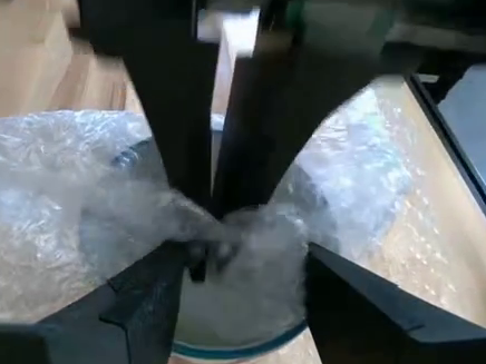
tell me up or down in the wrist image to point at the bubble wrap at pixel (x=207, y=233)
up

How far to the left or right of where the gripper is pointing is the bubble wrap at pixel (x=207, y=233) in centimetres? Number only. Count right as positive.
-1.0

